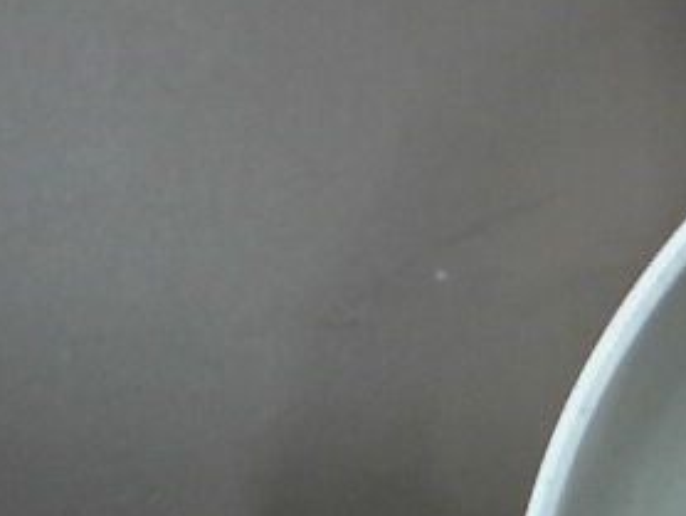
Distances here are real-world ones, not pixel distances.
Distance (the spot at pixel (509, 502), the spot at pixel (223, 50)): 7.3 cm
the spot at pixel (196, 304) to the spot at pixel (23, 462) straight line: 3.3 cm
the spot at pixel (196, 304) distance from lens: 15.6 cm
straight-line distance the spot at pixel (280, 201) to the spot at pixel (144, 95): 2.2 cm
